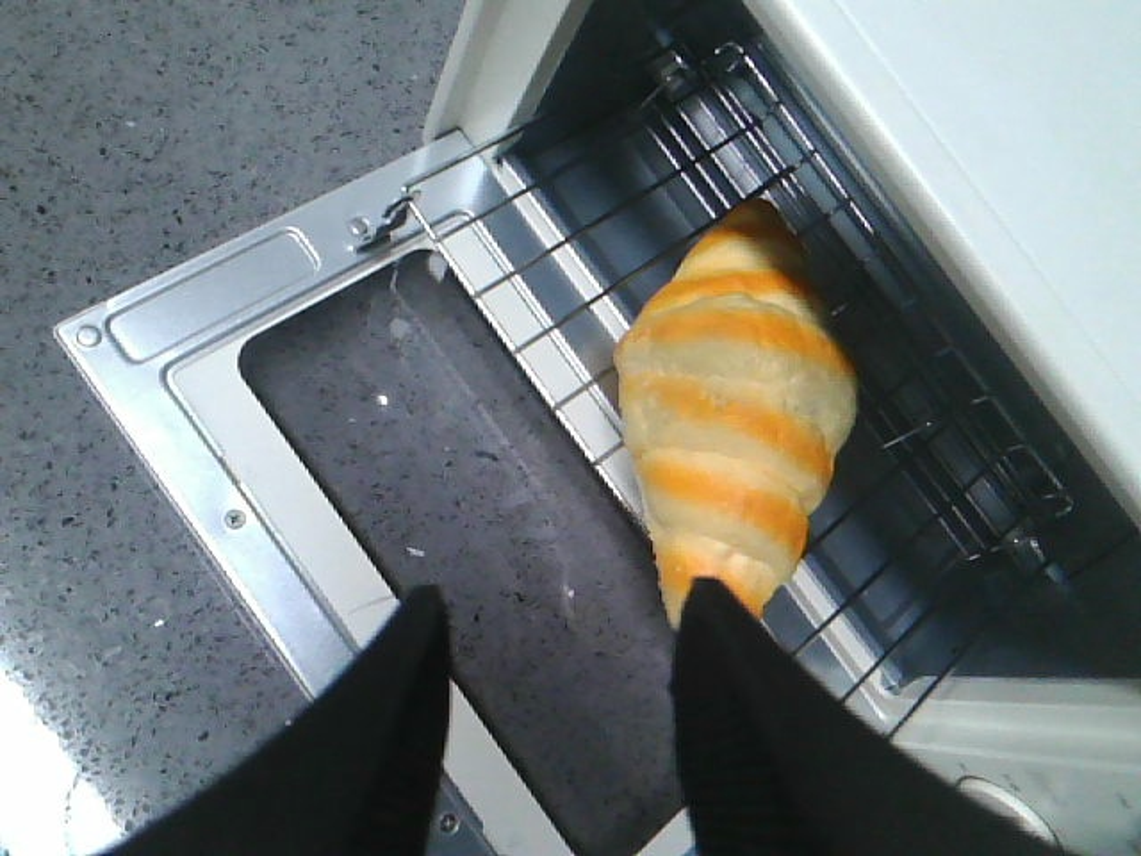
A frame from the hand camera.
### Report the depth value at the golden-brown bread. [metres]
0.266 m.

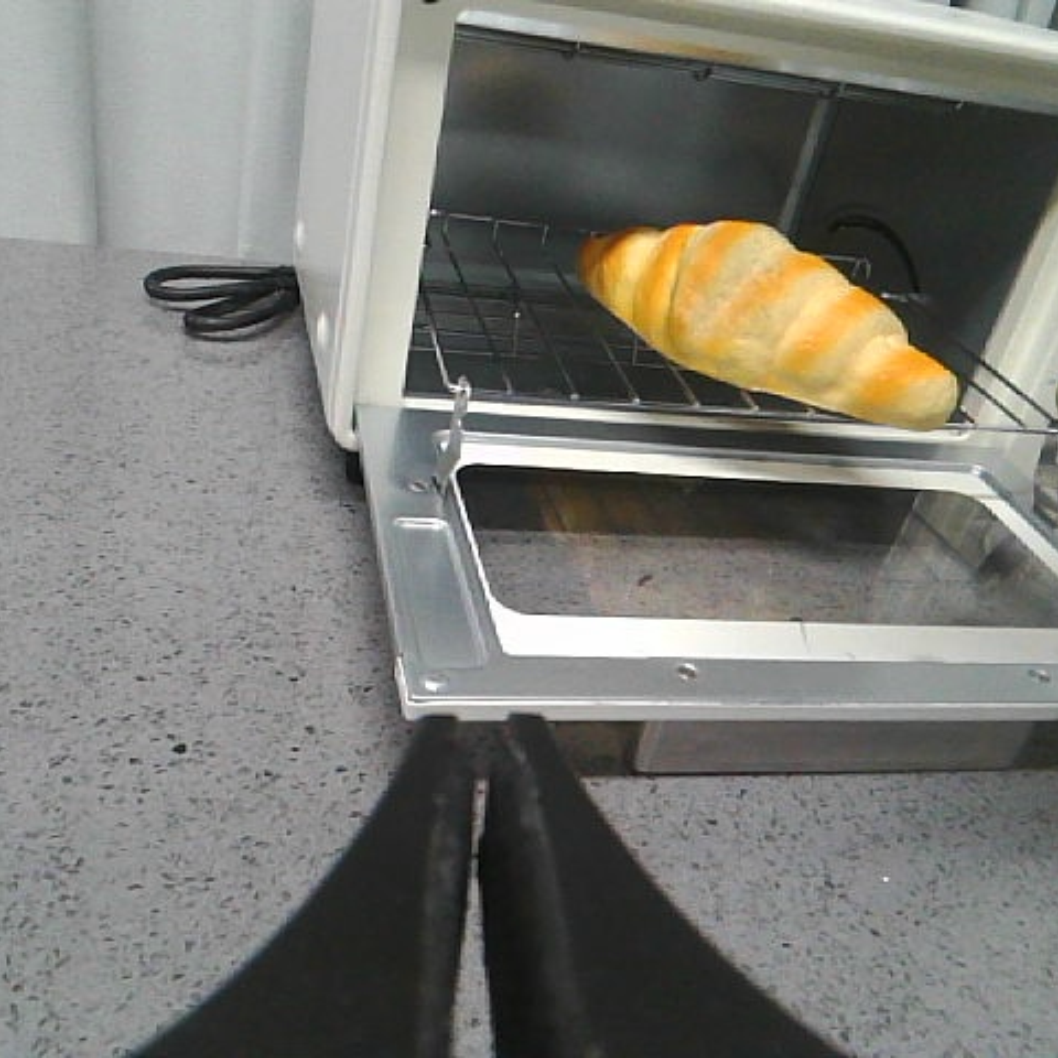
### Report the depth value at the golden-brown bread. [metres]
0.385 m.

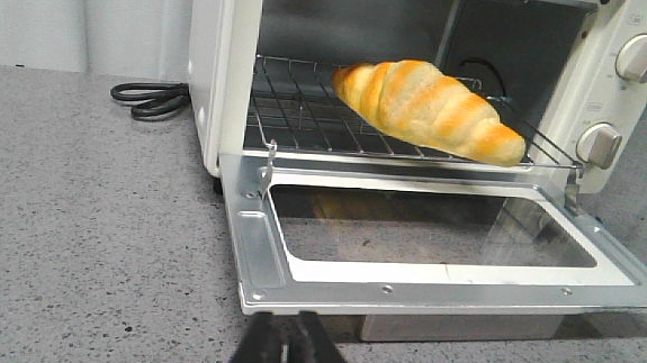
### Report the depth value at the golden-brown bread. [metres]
0.385 m.

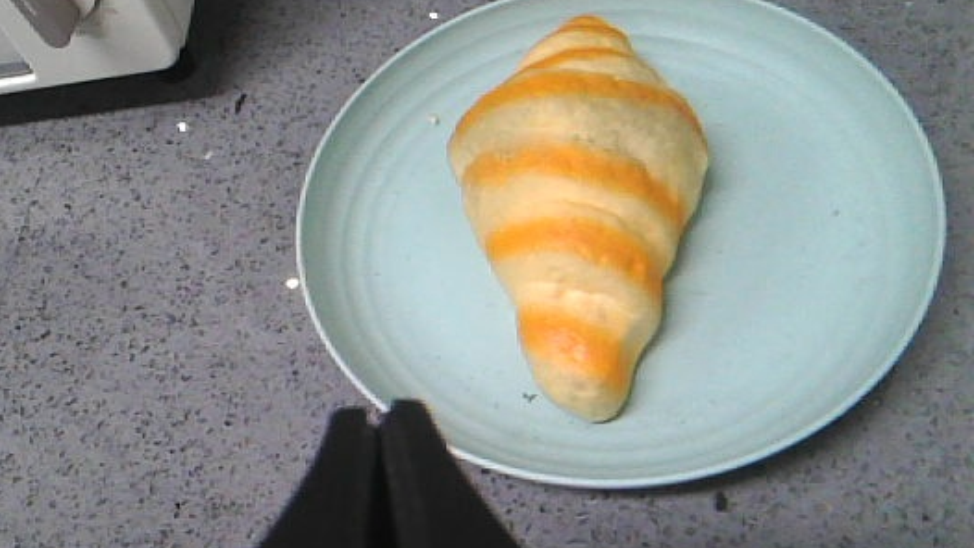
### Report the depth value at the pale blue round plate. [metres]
0.287 m.

